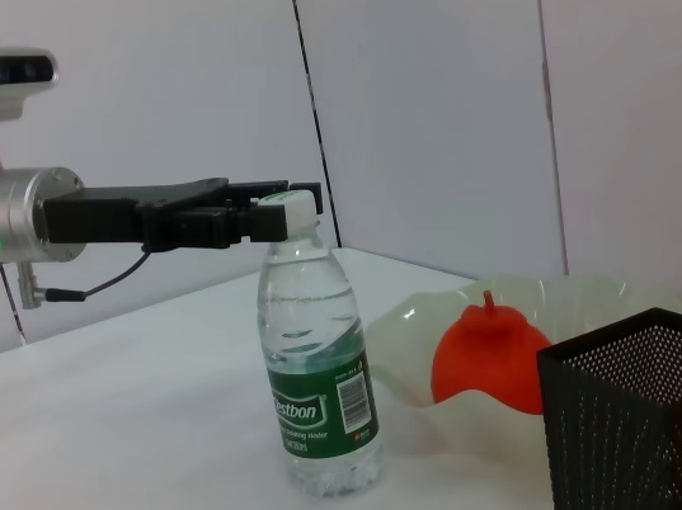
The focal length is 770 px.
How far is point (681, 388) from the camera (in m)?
0.36
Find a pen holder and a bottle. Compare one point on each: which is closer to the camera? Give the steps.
Pen holder: at (620, 415), depth ≈ 29.4 cm
Bottle: at (313, 341), depth ≈ 42.5 cm
Depths: 29.4 < 42.5
Closer: pen holder
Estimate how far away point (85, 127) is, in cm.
85.2
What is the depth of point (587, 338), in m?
0.35
